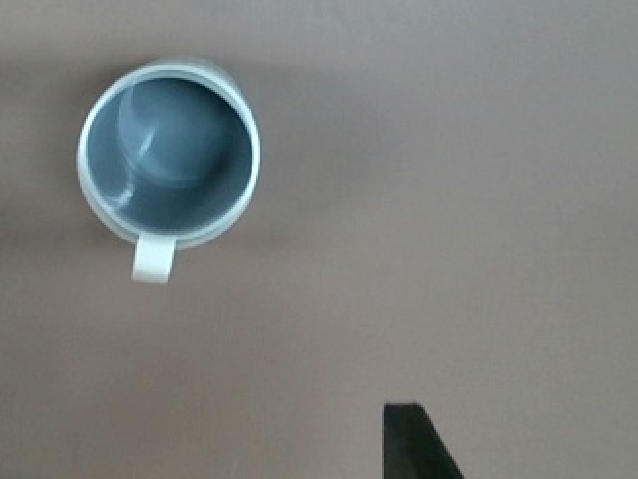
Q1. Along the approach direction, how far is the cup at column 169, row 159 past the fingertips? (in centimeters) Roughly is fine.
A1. 26 centimeters from the fingertips.

